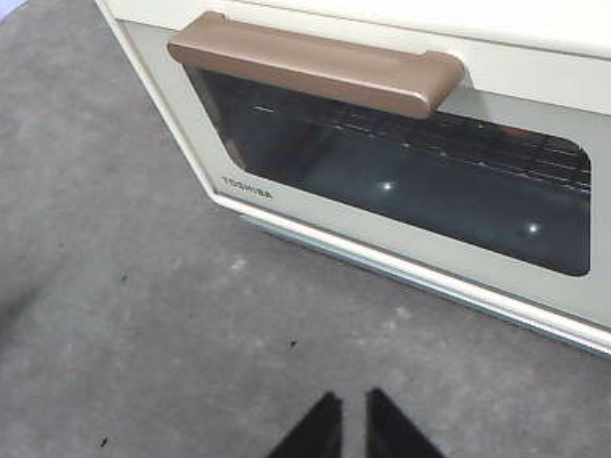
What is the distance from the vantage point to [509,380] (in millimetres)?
379

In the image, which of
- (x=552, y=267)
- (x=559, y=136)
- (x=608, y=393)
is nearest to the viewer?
(x=559, y=136)

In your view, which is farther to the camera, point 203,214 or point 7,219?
point 7,219

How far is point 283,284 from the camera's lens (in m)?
0.468

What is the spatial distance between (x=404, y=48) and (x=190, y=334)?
0.258 meters

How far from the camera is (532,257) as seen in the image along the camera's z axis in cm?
33.9

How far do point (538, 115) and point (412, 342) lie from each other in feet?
0.610

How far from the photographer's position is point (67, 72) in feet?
2.376

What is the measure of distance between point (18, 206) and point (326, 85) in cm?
40.7

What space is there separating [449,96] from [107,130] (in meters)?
0.428

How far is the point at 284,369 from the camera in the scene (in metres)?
0.425

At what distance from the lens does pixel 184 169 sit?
0.575 metres

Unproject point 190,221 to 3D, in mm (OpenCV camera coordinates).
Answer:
(-84, -6, 534)

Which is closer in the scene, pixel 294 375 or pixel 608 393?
pixel 608 393

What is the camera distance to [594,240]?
0.299 m

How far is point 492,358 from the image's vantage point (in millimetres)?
391

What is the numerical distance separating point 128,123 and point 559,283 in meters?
0.424

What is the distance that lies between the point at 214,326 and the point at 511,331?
184 millimetres

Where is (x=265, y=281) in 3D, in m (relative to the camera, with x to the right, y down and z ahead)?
(-0.026, 0.035, 0.474)

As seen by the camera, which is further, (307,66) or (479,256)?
(479,256)

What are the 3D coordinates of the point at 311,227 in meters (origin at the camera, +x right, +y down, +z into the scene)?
(0.004, -0.001, 0.448)

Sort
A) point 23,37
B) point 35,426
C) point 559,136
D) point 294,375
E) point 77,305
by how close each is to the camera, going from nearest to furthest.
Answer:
point 559,136 → point 294,375 → point 35,426 → point 77,305 → point 23,37

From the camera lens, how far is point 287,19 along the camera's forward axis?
0.298m
